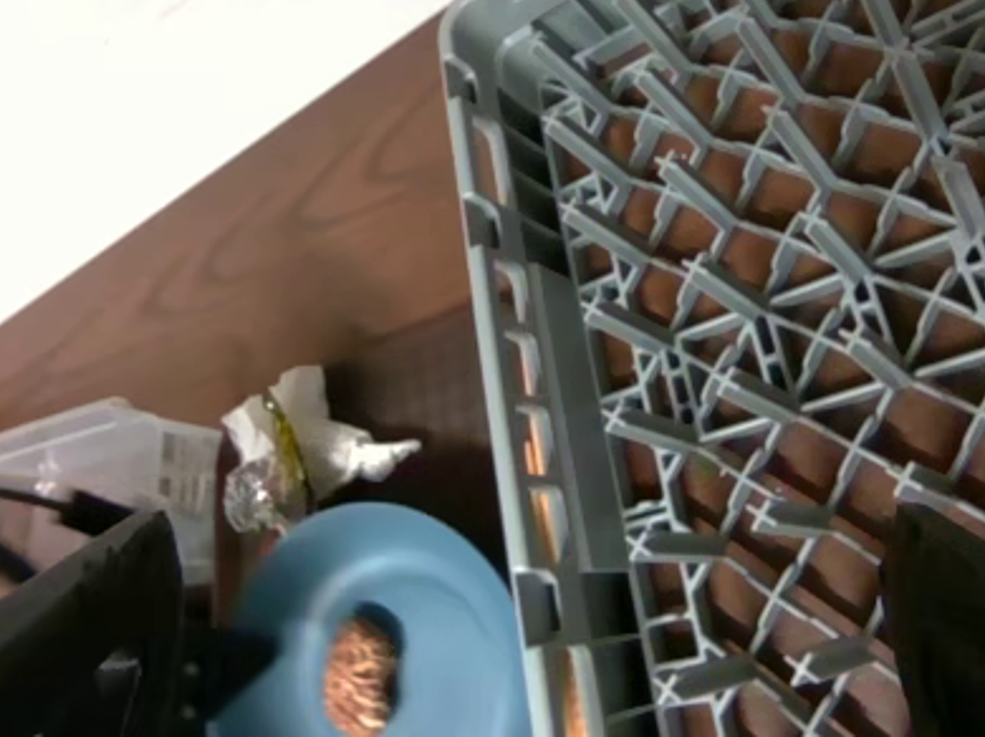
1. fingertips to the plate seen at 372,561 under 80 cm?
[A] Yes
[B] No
[A] Yes
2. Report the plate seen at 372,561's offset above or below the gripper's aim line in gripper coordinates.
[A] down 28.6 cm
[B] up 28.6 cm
[A] down 28.6 cm
